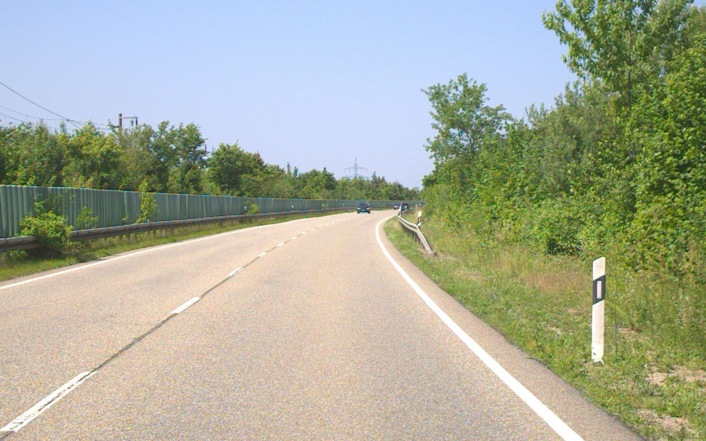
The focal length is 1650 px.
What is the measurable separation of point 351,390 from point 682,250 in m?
13.3

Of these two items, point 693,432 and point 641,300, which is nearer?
point 693,432

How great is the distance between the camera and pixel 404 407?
12.6 meters

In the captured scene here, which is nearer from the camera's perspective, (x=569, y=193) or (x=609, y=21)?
(x=609, y=21)

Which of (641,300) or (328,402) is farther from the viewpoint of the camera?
(641,300)

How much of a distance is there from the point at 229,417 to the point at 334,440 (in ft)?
4.29

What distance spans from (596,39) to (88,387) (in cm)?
2093

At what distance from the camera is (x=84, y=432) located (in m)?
10.8

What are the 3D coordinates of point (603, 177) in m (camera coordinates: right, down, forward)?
(5.75, -0.99, 38.03)

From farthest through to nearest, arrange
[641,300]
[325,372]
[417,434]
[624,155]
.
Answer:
[624,155] > [641,300] > [325,372] > [417,434]

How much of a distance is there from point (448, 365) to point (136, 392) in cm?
402

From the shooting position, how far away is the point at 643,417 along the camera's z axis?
40.9 ft

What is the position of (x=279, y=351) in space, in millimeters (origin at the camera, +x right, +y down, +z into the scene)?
(-760, 1347, 17037)

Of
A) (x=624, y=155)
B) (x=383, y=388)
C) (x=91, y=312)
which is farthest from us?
(x=624, y=155)

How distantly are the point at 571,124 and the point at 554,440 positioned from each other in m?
31.1

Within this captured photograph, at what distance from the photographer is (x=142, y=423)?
1133 centimetres

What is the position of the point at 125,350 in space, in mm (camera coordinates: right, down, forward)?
(-2291, 1300, 16631)

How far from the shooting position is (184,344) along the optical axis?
17.4 meters

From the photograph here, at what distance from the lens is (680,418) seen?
1288 centimetres

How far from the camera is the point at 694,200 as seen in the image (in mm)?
25003

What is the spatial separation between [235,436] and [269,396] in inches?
82.6

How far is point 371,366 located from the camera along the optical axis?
15.6 m

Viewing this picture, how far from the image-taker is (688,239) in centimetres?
2511
